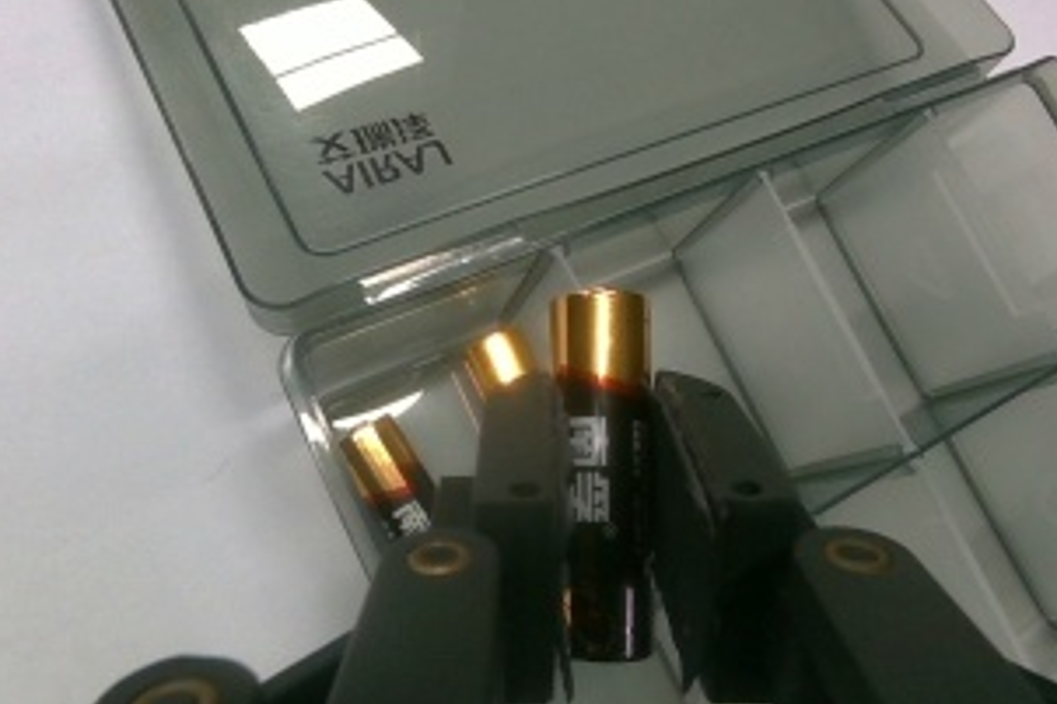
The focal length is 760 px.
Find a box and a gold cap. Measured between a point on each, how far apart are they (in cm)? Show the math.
Box: at (1037, 366), depth ≈ 16.5 cm
Gold cap: at (596, 316), depth ≈ 9.4 cm
Difference across the image ≈ 10.3 cm
Depth difference = 16.5 - 9.4 = 7.1 cm
Total distance = √(difference across the image² + depth difference²) = √(10.3² + 7.1²) = 12.5 cm
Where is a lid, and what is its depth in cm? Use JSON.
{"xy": [400, 106], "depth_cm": 17.2}
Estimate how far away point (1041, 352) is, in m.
0.163
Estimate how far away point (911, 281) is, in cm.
18.6
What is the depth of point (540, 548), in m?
0.073
